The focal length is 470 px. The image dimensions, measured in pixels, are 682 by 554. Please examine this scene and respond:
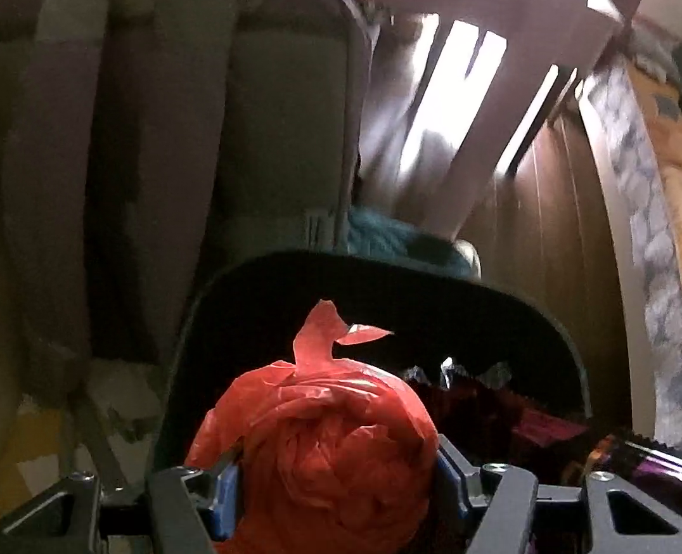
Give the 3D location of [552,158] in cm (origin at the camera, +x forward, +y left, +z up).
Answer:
(146.9, -70.7, 41.7)

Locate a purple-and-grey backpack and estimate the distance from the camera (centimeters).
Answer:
(194, 120), 28.6 centimeters

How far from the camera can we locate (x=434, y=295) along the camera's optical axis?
28.6 centimetres

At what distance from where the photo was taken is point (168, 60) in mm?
263

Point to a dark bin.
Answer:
[531,304]

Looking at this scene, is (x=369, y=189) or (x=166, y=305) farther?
(x=369, y=189)

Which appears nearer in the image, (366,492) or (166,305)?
(366,492)

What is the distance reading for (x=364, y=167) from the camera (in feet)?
4.160

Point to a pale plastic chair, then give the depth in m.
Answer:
[539, 16], 0.446 m

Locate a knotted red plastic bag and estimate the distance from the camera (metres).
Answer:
(333, 456), 0.114 metres

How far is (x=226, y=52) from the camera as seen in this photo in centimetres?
26.4

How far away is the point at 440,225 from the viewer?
0.768m

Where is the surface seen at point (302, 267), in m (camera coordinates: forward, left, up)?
(0.274, 0.022, 0.005)

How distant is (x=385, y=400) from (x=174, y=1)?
0.857 ft

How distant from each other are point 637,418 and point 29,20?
3.502 feet

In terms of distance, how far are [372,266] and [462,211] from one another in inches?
19.82

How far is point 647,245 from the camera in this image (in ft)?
2.941

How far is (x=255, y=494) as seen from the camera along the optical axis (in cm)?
11.2

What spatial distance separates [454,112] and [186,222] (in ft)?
4.463

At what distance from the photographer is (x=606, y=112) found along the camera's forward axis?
3.885 ft
